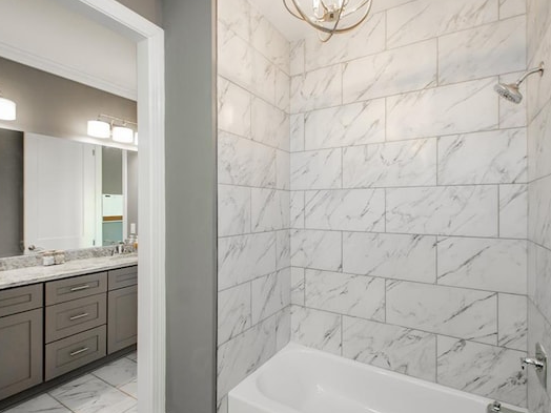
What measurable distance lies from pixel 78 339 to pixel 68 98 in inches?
90.6

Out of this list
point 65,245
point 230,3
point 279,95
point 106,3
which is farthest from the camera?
point 65,245

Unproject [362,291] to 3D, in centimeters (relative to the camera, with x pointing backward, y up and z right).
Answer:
(-193, -58, 60)

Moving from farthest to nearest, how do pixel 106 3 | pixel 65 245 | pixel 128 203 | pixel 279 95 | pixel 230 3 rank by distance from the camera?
pixel 128 203
pixel 65 245
pixel 279 95
pixel 230 3
pixel 106 3

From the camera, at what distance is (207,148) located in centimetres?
156

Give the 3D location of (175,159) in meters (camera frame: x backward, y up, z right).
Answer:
(-1.69, 0.28, -0.58)

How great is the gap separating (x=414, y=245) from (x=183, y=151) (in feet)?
4.93

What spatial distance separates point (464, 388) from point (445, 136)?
4.84ft

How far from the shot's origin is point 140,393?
171 cm

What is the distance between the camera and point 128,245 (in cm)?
342

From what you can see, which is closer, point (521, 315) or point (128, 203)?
point (521, 315)

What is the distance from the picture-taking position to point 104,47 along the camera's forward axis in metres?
2.62

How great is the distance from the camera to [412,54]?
1.75 m

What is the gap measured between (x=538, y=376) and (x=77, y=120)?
4.00 m

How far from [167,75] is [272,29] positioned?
867 millimetres

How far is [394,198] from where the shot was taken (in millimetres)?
1808

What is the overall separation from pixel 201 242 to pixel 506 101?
1.84m

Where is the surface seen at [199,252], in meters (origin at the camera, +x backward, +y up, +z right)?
(-1.59, -0.25, -0.41)

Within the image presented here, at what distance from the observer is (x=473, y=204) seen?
158cm

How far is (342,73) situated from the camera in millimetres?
2017

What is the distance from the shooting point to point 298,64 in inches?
87.4

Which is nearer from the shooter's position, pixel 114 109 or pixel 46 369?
pixel 46 369

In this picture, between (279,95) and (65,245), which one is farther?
(65,245)
